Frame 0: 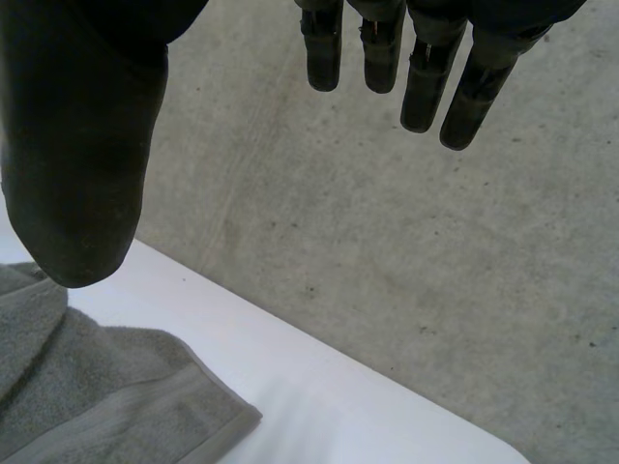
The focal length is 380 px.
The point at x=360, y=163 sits 64.4 centimetres from the camera.
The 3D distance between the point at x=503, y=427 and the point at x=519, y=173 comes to 41.9 centimetres.
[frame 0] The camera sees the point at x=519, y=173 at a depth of 58.4 centimetres.
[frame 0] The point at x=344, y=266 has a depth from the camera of 66.7 centimetres.
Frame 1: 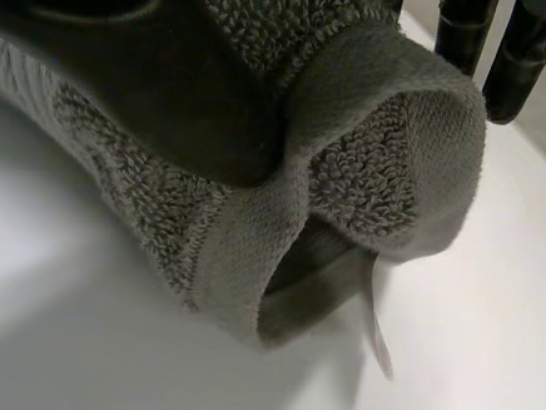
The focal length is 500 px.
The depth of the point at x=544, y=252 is 47.3 centimetres.
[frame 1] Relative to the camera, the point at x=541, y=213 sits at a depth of 51.5 centimetres.
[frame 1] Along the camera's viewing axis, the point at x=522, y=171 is 55.4 centimetres out.
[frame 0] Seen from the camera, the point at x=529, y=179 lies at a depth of 58.1 centimetres.
